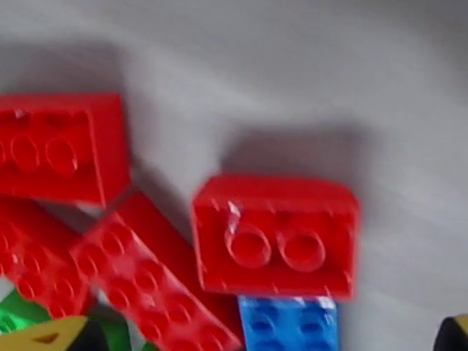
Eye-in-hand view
Dragging a cursor across the photo from the right edge to the left edge, which would it pass first, the red lego at 58,148 or the small red studded plastic brick at 133,253?
A: the small red studded plastic brick B: the red lego
A: the small red studded plastic brick
In the camera image, which way should you not move to go from the red lego at 58,148 toward the small red studded plastic brick at 133,253, right or left?
A: left B: right
A: left
With y pointing up, when moving the mouse from the red lego at 58,148 to the small red studded plastic brick at 133,253, is the vertical offset negative or positive?
A: positive B: negative
B: negative
